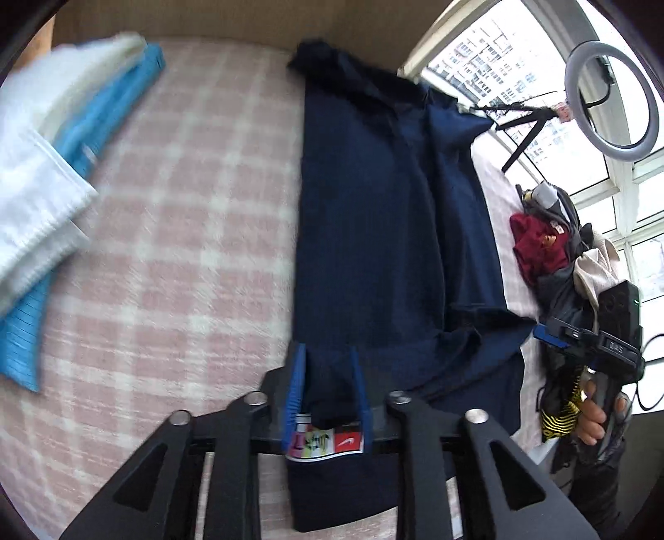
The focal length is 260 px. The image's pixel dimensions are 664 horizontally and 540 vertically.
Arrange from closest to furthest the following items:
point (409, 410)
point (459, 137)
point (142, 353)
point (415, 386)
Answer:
point (409, 410)
point (142, 353)
point (415, 386)
point (459, 137)

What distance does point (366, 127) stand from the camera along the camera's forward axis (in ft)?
0.770

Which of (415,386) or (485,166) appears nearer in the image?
(415,386)

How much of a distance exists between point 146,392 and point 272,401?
108 mm

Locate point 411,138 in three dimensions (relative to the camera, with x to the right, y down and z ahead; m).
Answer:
(0.100, -0.171, 0.266)

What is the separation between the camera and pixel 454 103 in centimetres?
31.8

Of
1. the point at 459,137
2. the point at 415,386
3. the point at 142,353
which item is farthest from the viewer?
the point at 459,137

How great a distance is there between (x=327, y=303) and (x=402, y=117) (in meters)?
0.260

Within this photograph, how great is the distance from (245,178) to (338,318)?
12.6 centimetres

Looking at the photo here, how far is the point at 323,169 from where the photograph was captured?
0.668 feet

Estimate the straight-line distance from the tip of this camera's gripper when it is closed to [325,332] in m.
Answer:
0.041

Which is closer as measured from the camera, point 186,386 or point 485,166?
point 186,386

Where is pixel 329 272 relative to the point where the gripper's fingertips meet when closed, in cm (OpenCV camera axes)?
(0.0, -3.9, 5.1)

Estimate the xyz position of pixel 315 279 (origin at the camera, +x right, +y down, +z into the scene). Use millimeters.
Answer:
(-10, 1, 178)

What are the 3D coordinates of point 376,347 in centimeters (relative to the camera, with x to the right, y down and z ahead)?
(3.5, 5.0, 18.1)

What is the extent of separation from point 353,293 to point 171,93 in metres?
0.254

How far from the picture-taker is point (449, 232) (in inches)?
9.88

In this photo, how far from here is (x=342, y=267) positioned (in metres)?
0.186

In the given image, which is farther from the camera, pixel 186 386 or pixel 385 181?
pixel 385 181

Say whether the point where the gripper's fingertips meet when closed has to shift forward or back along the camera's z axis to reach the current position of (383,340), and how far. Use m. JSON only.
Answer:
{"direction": "forward", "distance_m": 0.053}

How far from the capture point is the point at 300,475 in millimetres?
140

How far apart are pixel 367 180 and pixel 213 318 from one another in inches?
6.55

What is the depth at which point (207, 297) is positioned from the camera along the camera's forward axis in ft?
0.493

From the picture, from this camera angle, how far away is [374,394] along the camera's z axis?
0.082 metres

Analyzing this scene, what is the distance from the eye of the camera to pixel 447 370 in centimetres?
19.4

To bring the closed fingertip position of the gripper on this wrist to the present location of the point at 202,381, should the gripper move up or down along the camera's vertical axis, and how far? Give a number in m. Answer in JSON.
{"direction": "down", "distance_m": 0.030}

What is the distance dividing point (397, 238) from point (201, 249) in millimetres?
152
